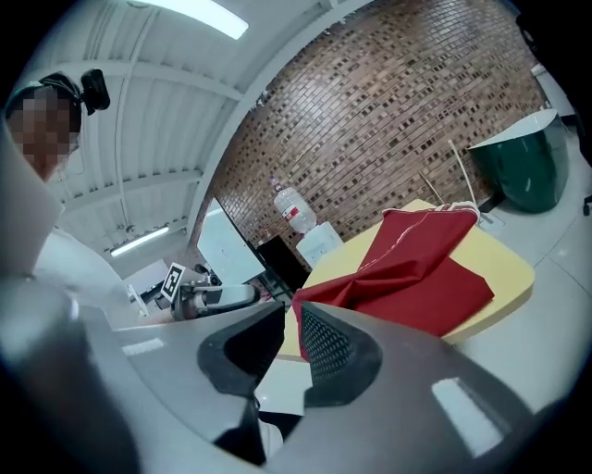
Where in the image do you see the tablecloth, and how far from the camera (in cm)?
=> (412, 269), 23 cm
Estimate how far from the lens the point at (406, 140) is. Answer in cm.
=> 87 cm.
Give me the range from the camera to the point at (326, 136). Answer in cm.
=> 116 cm.
